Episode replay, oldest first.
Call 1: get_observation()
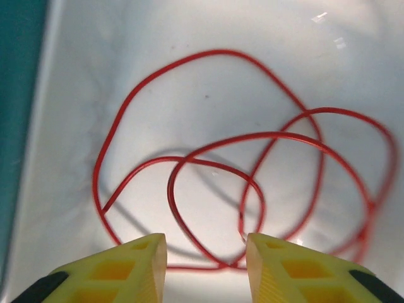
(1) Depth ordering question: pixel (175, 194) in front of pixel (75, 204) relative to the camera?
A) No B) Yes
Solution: A
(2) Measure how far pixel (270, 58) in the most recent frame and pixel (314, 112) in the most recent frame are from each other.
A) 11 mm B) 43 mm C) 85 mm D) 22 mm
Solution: B
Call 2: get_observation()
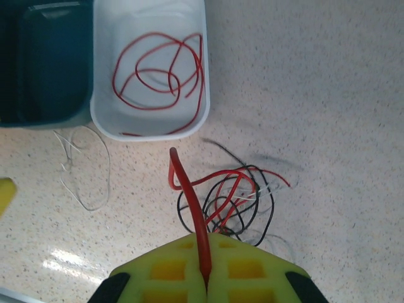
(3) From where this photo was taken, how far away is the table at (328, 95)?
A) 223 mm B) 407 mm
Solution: B
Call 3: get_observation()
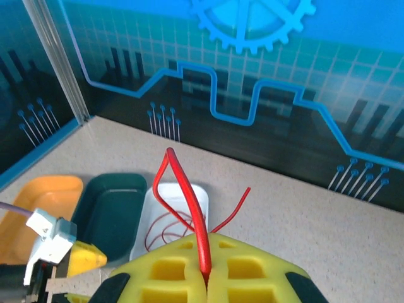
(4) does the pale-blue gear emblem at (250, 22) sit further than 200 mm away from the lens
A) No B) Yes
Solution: B
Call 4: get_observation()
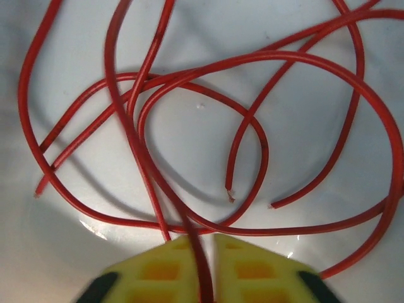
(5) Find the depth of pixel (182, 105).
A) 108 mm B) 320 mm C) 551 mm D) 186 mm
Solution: A
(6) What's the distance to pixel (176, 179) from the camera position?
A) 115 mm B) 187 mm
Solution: A
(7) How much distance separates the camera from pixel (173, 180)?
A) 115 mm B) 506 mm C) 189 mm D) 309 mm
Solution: A
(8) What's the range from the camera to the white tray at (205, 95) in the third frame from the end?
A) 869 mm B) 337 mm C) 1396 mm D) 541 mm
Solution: B
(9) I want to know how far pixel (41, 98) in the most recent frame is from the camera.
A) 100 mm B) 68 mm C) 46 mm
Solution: A
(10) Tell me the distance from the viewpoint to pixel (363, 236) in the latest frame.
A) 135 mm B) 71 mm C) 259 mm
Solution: A
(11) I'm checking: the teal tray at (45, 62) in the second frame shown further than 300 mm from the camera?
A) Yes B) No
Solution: A
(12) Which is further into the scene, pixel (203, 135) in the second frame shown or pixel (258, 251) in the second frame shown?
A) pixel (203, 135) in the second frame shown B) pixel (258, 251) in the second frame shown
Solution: A
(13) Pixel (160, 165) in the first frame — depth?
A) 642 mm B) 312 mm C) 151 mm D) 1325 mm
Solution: C
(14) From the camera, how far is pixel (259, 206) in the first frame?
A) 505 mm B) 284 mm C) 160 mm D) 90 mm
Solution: C
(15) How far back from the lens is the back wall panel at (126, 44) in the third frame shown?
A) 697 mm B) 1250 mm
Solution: A
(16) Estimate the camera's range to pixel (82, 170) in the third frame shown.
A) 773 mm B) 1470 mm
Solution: A
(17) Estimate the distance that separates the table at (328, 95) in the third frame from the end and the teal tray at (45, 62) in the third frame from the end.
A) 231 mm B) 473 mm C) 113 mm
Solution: B
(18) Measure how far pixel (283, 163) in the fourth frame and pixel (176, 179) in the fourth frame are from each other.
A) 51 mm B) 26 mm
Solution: A
